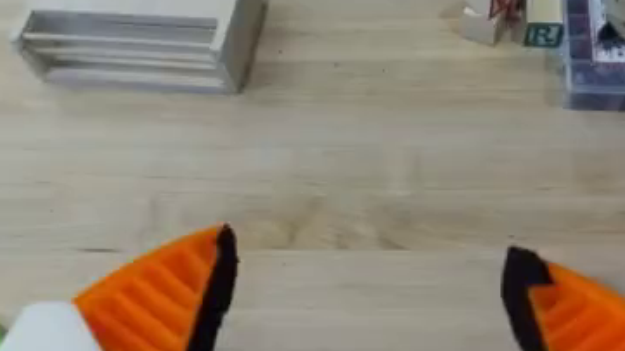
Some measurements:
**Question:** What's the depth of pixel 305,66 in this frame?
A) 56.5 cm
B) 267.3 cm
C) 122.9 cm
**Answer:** A

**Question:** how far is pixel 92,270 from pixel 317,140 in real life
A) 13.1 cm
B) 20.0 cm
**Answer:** B

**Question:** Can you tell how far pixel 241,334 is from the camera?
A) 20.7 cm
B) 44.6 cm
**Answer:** B

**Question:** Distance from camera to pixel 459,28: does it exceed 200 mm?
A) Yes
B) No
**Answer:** A

